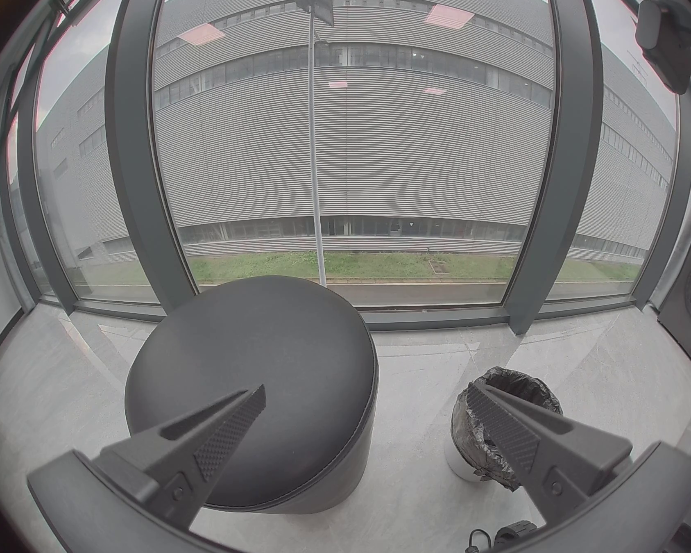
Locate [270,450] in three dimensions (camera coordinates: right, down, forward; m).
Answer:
(-0.060, 0.130, 0.128)

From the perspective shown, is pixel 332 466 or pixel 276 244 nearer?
pixel 332 466

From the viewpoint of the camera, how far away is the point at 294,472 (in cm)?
11.9

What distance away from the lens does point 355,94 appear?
47.5 cm

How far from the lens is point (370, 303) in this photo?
84.6 cm

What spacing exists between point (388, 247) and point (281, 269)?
39.5cm

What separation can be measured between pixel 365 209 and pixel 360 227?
6.3 cm

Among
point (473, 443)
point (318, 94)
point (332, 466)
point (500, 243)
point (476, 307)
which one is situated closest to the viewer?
point (332, 466)

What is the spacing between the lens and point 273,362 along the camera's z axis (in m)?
0.195

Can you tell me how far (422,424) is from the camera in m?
0.488

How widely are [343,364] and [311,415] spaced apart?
0.186ft

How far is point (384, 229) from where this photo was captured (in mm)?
685

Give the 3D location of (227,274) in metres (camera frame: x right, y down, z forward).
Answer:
(-0.468, -0.010, 0.792)

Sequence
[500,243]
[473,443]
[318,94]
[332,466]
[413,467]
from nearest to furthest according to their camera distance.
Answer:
[332,466]
[473,443]
[413,467]
[318,94]
[500,243]

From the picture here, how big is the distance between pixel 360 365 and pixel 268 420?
97 millimetres

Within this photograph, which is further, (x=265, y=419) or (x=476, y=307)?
(x=476, y=307)

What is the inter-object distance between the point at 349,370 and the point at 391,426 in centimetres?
45.8

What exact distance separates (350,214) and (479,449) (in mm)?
673

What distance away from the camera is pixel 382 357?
0.717 meters

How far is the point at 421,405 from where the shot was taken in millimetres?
540

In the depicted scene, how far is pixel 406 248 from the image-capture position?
71.7 centimetres

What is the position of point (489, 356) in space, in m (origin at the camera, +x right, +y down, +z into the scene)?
(0.537, 0.299, 0.661)

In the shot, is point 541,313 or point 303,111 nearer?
point 303,111
